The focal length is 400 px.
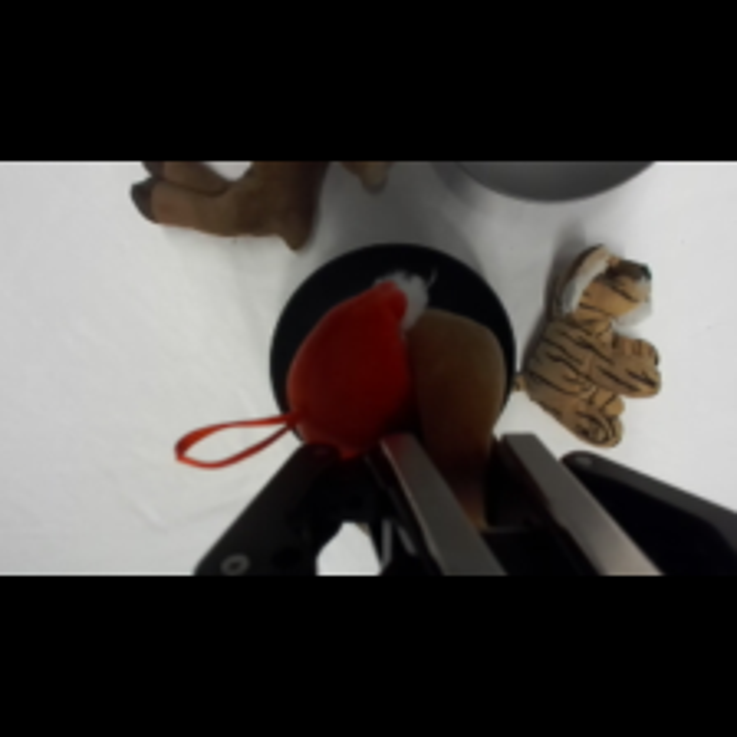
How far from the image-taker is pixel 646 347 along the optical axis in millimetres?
312

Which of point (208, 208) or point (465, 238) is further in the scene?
point (465, 238)

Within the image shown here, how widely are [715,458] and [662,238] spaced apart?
218 millimetres

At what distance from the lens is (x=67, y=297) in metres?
0.33

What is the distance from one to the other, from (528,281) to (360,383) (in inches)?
9.76

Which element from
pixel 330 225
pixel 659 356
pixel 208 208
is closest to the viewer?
pixel 208 208

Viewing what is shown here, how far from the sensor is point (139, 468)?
38.1 centimetres

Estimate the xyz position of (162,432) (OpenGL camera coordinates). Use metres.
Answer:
(-0.192, -0.055, -0.369)

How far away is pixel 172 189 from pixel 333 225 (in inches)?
4.47

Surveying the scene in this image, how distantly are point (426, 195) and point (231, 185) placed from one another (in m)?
0.14

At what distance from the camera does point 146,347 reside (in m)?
0.34

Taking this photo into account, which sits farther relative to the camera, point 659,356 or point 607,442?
point 659,356

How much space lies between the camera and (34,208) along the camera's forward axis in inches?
12.20

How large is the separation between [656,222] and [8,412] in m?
0.58

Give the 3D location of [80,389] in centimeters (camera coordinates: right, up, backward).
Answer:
(-25.9, -1.5, -35.6)

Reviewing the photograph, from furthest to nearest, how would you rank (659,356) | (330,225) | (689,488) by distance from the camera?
(689,488)
(659,356)
(330,225)

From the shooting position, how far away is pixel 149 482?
385 mm

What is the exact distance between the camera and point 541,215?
309mm

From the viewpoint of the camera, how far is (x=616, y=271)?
11.05 inches

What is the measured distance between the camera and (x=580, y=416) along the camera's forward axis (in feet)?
0.96

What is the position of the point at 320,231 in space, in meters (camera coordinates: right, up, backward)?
(-0.039, 0.112, -0.314)

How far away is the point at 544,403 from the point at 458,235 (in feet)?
0.49
